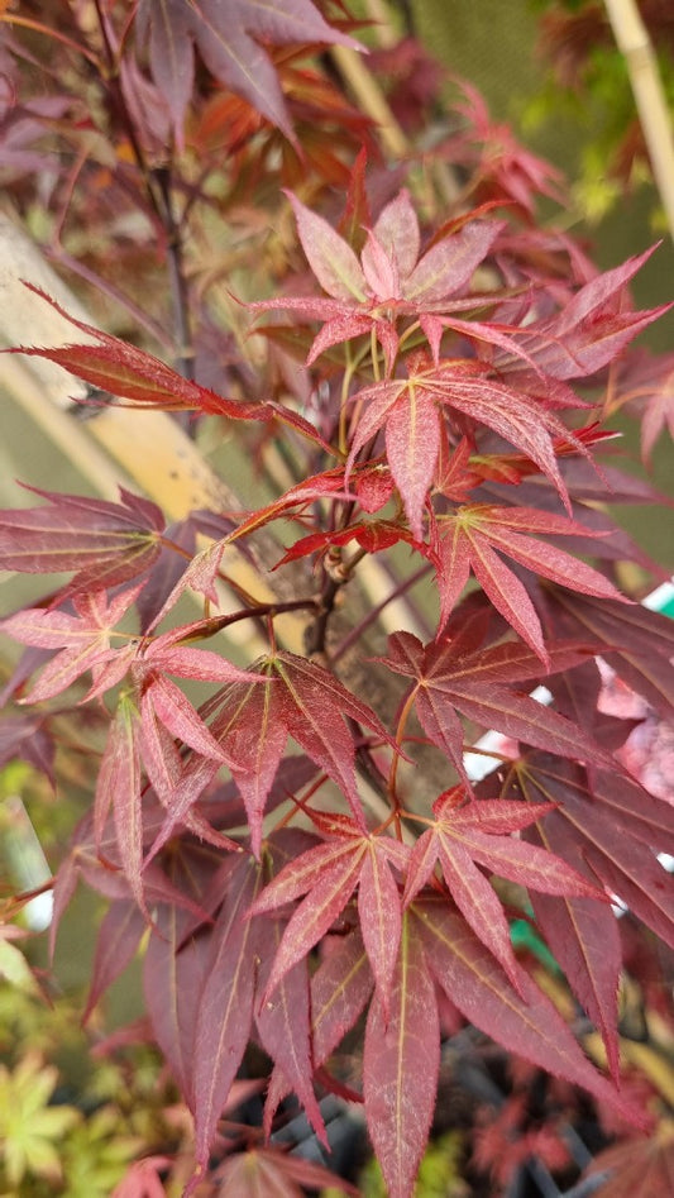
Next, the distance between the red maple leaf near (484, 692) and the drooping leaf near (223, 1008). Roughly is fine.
11 centimetres

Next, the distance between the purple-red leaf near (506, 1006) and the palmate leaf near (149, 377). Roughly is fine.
16 centimetres

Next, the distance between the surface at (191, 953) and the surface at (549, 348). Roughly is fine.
20 centimetres

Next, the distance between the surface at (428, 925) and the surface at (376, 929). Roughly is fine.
3 centimetres

